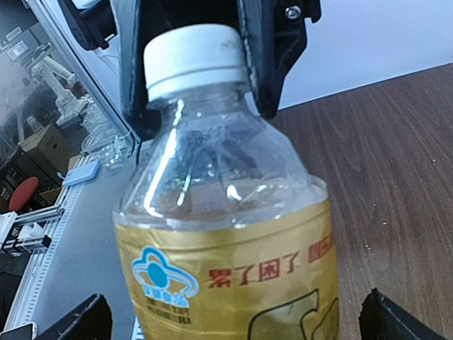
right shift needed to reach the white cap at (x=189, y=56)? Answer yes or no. No
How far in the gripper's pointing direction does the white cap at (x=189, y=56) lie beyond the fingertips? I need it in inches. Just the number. 0.5
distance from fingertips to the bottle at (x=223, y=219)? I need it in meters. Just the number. 0.054
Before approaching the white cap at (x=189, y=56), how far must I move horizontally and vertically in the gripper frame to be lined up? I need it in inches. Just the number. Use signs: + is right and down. (-0.5, -3.2)
